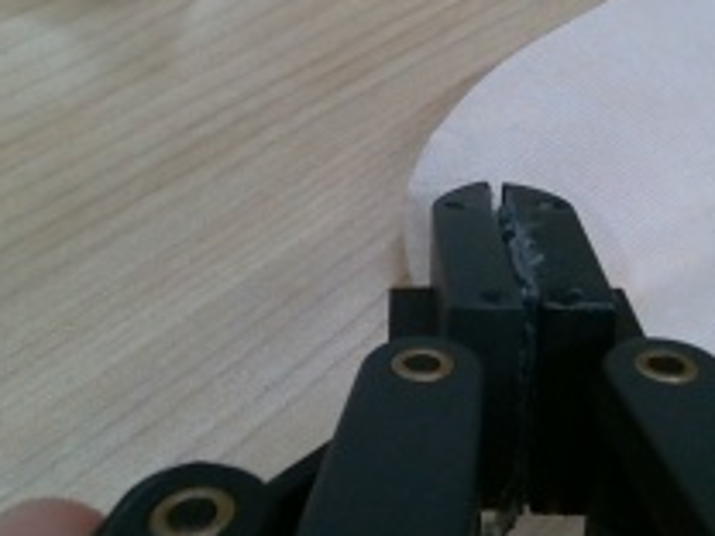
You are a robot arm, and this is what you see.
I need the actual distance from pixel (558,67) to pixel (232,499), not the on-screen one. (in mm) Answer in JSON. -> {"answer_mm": 113}
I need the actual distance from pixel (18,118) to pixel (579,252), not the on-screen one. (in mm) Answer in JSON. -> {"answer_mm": 113}
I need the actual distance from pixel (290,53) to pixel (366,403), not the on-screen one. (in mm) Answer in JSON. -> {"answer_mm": 107}
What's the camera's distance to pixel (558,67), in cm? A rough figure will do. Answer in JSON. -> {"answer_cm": 14}
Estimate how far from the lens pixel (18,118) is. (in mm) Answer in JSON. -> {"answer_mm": 148}
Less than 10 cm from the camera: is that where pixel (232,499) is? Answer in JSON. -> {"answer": true}
